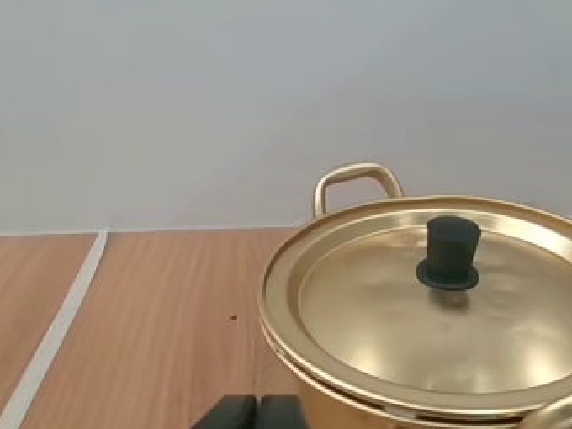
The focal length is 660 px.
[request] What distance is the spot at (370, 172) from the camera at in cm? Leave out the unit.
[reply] 36.6
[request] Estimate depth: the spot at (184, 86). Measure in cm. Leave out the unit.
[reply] 45.0
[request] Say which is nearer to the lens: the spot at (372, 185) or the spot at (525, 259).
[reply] spot at (525, 259)
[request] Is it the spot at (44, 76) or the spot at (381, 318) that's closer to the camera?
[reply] spot at (381, 318)
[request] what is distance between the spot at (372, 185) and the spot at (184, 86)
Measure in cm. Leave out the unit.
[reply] 15.0
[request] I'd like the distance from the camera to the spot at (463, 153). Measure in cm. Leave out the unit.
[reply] 46.9
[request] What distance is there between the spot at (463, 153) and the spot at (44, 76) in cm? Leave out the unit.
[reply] 29.1
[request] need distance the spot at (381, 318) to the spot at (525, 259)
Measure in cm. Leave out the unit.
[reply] 8.4
